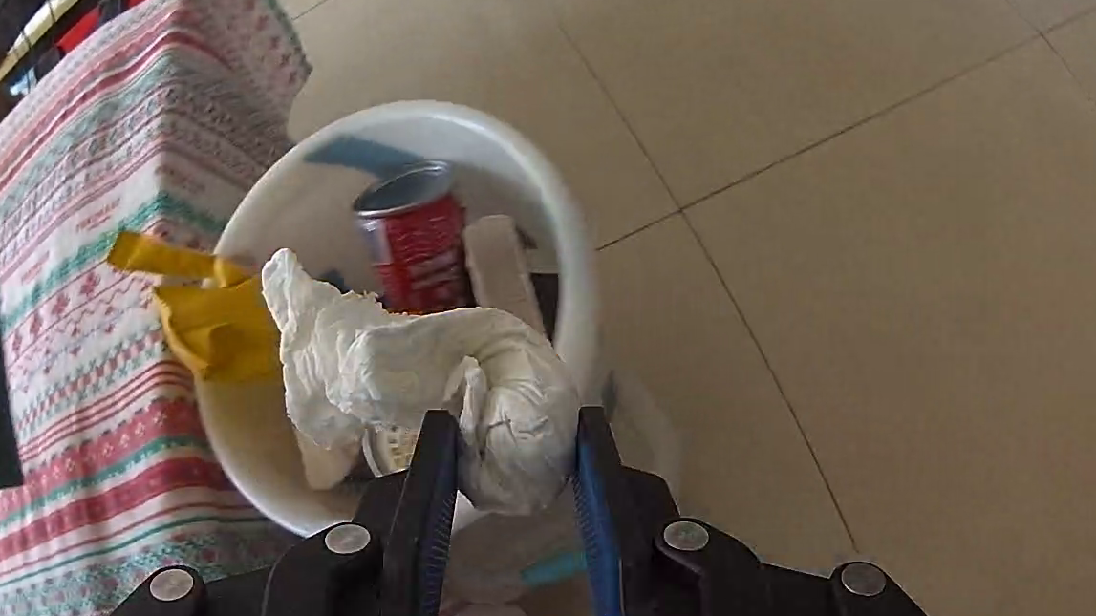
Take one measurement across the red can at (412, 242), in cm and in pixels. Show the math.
Real size ≈ 4.1 cm
Edges: (372, 253), (463, 229)
Size in pixels = √((463 − 372)² + (253 − 229)²) = 94 px
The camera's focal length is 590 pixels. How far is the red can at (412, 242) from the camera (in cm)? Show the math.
Depth = focal length × real size ÷ size in pixels = 590 × 4.1 ÷ 94 = 25.7 cm
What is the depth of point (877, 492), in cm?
39.3
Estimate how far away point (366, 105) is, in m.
0.687
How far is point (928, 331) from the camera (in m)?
0.426
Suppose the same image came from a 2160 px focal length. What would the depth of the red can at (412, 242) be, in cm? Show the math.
Depth = focal length × real size ÷ size in pixels = 2160 × 4.1 ÷ 94 = 94.2 cm
